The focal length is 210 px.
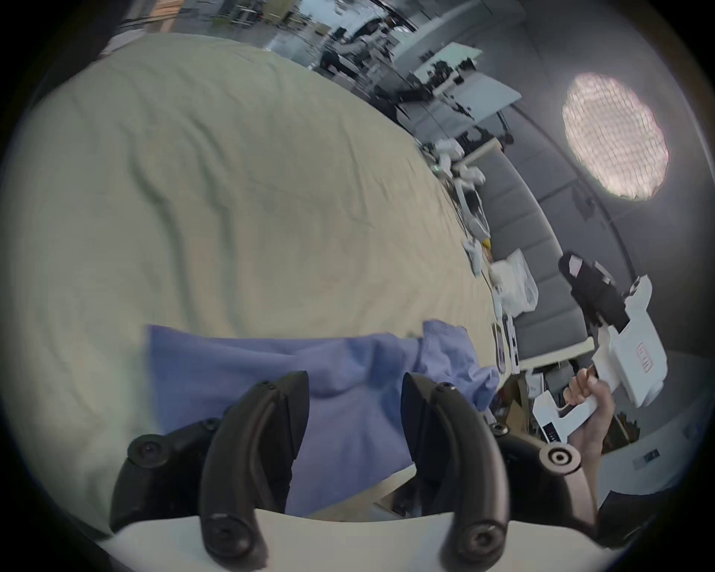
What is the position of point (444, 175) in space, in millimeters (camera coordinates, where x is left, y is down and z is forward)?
(-381, -492, 803)

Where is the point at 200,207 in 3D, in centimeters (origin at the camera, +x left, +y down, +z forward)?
(14.6, -7.4, 15.2)

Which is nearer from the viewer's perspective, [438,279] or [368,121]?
[438,279]

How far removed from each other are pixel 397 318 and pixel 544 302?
85.7 centimetres

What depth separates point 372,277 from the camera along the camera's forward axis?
27.6cm

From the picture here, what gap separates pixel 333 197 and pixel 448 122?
3.174m

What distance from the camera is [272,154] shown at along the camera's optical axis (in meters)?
0.232

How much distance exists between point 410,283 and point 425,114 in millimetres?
3747

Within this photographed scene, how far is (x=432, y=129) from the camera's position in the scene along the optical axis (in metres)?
2.419

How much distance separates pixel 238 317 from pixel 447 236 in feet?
1.806

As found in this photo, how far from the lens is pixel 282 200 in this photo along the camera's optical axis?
0.220 m

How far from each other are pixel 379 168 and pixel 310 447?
0.499 metres

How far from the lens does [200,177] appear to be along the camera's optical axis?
0.516ft

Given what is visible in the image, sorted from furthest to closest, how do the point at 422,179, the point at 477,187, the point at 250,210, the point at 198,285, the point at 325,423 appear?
the point at 477,187 → the point at 422,179 → the point at 250,210 → the point at 325,423 → the point at 198,285

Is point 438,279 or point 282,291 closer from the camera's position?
point 282,291

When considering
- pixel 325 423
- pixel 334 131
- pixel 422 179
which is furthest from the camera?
pixel 422 179

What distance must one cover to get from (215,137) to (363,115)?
1.852 feet

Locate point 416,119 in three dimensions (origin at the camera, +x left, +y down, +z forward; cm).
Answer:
(-98.5, -280.4, 272.1)

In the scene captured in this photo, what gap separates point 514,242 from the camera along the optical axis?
2.677 feet

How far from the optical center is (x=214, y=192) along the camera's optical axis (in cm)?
16.5

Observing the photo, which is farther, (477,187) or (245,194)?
(477,187)

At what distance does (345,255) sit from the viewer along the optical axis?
257 mm

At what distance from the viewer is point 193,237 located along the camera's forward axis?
142 mm
